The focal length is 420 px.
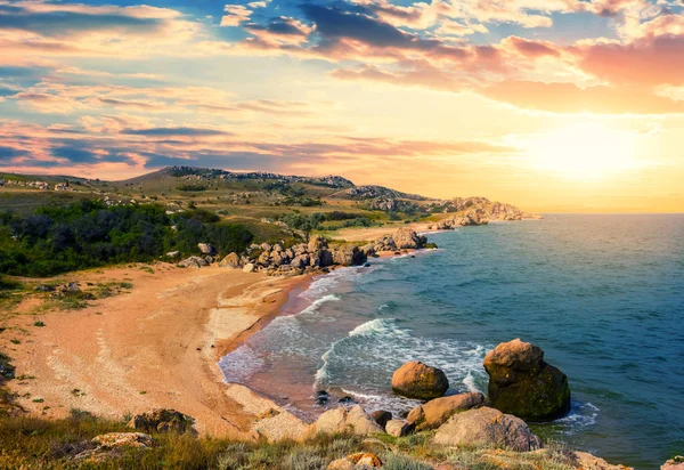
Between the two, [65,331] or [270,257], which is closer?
[65,331]

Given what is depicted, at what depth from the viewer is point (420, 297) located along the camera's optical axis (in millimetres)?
48000

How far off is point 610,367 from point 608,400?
541 cm

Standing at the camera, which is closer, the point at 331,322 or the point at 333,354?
the point at 333,354

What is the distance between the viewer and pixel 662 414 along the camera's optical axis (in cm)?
2092

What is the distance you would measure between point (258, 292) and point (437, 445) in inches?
1427

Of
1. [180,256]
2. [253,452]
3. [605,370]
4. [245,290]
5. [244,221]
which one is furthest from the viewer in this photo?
[244,221]

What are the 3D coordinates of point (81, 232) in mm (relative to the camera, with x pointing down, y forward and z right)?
(-385, 57000, -35232)

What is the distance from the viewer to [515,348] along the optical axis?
22.1 m

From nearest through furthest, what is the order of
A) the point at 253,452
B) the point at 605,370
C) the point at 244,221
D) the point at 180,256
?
the point at 253,452 → the point at 605,370 → the point at 180,256 → the point at 244,221

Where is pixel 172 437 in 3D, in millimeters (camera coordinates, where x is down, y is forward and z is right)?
(5278, 10992, -4416)

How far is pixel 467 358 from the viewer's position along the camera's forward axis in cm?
2864

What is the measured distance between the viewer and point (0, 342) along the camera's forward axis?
26.0m

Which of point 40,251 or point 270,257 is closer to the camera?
point 40,251

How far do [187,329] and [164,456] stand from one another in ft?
83.8

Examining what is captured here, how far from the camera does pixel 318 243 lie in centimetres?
6931

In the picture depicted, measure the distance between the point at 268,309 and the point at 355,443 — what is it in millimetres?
29635

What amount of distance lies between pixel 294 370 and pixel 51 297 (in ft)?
78.4

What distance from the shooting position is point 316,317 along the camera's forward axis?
39062 mm

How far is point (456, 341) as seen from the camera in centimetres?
3269

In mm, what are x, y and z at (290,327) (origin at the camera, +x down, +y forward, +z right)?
(7840, 35562, -4377)

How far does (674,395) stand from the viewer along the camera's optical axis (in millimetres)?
23156

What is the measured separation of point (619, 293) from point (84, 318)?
5478 centimetres
